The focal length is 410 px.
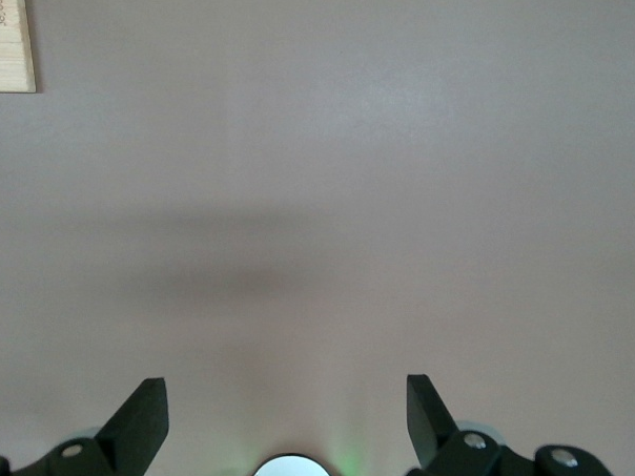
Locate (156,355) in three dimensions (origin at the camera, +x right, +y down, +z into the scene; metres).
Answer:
(-0.268, 0.195, 0.672)

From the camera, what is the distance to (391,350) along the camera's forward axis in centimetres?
66.9

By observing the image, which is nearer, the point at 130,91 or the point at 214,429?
the point at 130,91

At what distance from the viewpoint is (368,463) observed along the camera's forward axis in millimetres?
717

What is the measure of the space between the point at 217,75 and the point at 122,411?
541mm

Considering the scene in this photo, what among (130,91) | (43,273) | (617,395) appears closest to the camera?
(130,91)

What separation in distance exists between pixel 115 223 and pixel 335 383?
0.438 metres

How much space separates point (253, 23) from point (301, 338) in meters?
0.479

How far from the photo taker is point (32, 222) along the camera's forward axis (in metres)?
0.621

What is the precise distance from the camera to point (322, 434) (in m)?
0.704

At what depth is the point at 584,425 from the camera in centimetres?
69.8

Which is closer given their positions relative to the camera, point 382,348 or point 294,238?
point 294,238

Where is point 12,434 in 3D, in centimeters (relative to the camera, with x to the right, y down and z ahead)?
(-53.4, 34.4, 70.4)

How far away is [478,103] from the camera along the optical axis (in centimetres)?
58.3

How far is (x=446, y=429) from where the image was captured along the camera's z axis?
114mm

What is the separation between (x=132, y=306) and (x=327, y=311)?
31.4cm

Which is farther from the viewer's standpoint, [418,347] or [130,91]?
[418,347]

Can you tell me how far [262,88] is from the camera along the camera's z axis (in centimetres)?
58.0

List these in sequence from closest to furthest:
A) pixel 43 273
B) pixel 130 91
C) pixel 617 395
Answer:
pixel 130 91, pixel 43 273, pixel 617 395

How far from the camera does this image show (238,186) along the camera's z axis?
0.610m

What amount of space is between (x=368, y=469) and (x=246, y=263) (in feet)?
1.411

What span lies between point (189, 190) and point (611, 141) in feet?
2.065

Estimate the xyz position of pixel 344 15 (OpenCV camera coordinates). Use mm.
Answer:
(37, -309, 558)
